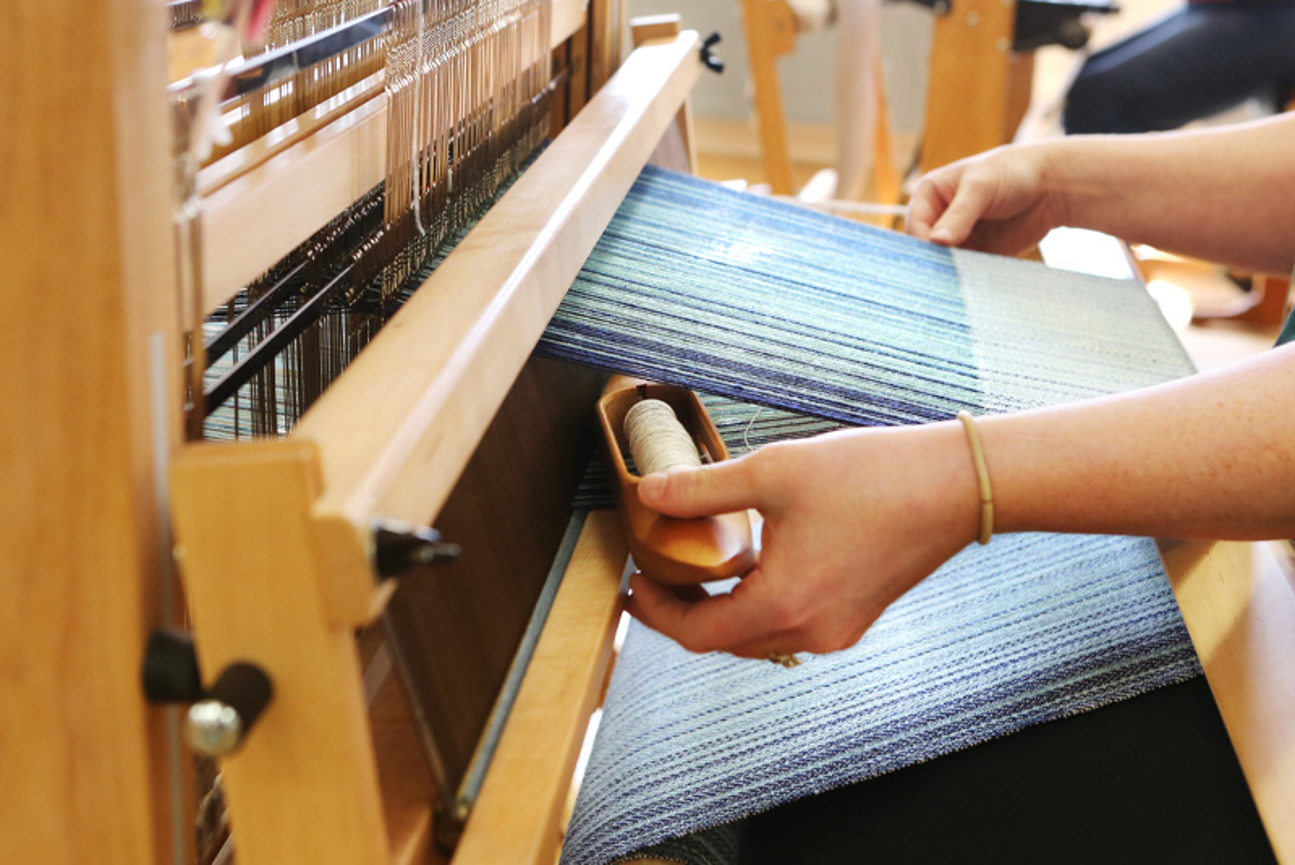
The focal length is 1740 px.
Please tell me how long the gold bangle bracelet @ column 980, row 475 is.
62 mm

